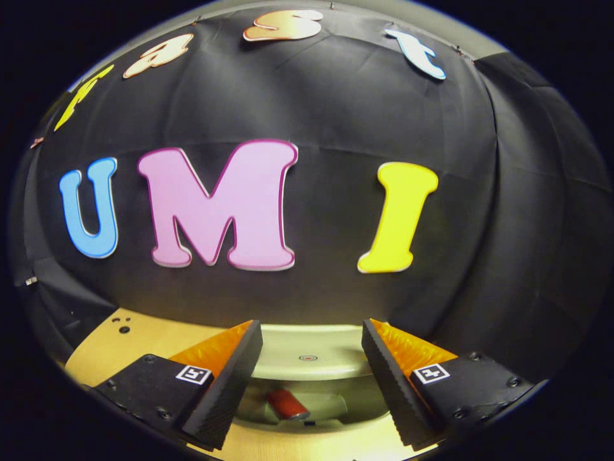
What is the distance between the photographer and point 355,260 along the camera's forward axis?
0.463 metres

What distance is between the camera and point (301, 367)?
0.118 metres

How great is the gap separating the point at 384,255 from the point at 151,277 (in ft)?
2.049

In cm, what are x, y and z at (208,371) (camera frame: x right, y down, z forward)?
(-4.5, 7.1, 6.3)

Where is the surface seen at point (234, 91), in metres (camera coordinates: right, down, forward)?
(-0.149, -0.321, 0.305)

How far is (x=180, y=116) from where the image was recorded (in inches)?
11.91

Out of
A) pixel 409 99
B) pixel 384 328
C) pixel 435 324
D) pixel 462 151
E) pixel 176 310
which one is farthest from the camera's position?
pixel 435 324

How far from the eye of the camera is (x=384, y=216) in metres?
0.425

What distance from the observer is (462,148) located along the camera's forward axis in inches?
15.26

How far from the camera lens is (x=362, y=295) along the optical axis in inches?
20.01

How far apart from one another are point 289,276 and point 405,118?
49.6cm

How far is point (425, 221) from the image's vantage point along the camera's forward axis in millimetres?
443

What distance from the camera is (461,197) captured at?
431mm

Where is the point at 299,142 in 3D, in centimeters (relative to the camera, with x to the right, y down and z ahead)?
(-1.6, -19.0, 35.6)

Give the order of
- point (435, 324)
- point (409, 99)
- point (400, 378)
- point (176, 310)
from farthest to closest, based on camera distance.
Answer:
point (435, 324), point (176, 310), point (409, 99), point (400, 378)

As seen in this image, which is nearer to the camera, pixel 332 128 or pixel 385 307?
pixel 332 128

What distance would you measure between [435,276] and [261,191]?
1.784 ft

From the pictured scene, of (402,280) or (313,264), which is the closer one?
(313,264)

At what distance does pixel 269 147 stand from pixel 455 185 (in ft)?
1.507

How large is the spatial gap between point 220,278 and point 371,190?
0.411 metres

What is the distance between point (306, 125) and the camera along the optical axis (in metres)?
0.346

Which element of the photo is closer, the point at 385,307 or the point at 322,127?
the point at 322,127

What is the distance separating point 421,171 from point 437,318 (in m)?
0.584
